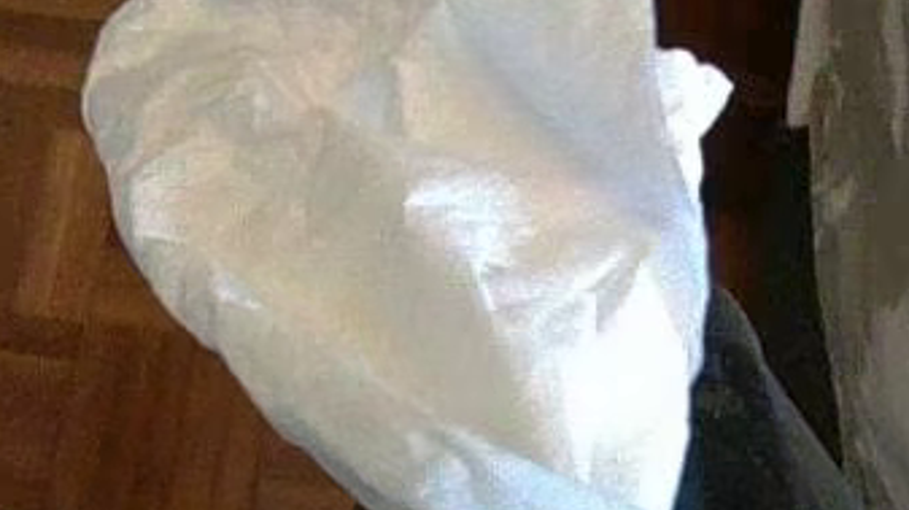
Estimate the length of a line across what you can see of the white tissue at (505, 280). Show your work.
Actual size ≈ 3.3 cm
Endpoints: (200, 337), (704, 243)
Size in pixels = √((704 - 200)² + (337 - 243)²) = 513 px
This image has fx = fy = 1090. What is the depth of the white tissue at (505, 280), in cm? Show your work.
Depth = focal length · actual size / size in pixels = 1090 · 3.3 / 513 = 7.0 cm
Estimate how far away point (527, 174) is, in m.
0.069
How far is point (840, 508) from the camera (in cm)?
6.5
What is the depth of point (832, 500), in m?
0.065
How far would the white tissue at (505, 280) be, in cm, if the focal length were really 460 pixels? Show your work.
Depth = focal length · actual size / size in pixels = 460 · 3.3 / 513 = 3.0 cm
